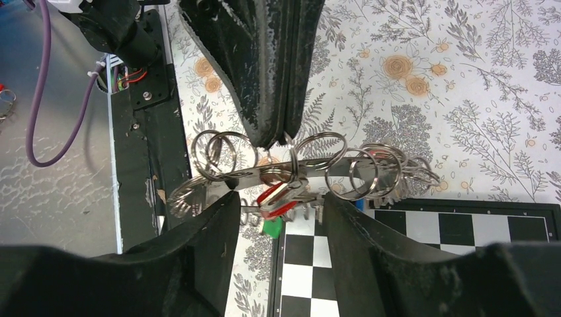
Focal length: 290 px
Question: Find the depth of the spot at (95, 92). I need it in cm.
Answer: 51.0 centimetres or so.

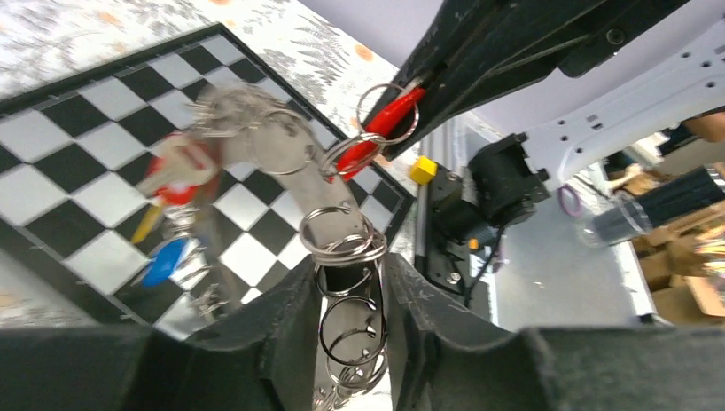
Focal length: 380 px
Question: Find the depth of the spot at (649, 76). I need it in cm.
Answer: 36.0 centimetres or so.

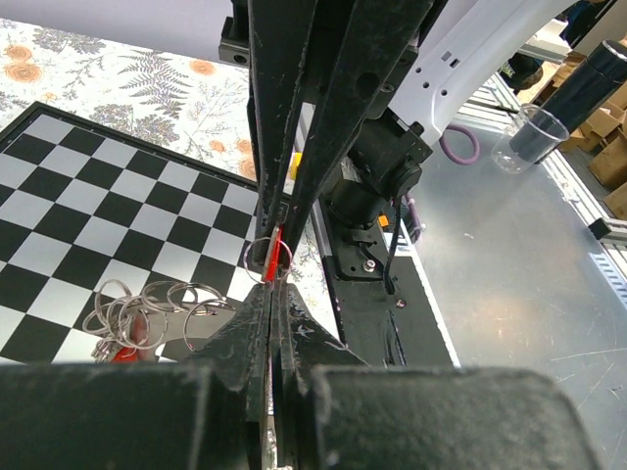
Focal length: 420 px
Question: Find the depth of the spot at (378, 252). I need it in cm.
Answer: 50.4 centimetres or so.

